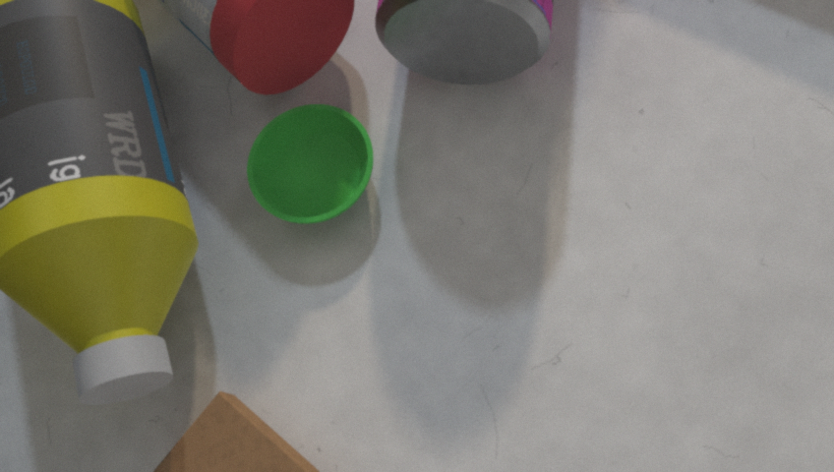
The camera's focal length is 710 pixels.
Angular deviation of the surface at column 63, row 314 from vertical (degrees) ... 50 degrees
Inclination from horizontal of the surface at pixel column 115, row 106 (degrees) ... 49 degrees
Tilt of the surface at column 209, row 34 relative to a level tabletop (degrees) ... 64 degrees
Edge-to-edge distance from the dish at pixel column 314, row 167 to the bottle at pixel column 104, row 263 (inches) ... 0.9 inches
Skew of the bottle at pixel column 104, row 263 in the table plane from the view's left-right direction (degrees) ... 70 degrees
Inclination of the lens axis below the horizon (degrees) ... 70 degrees
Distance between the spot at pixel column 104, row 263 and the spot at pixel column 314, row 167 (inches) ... 3.6 inches
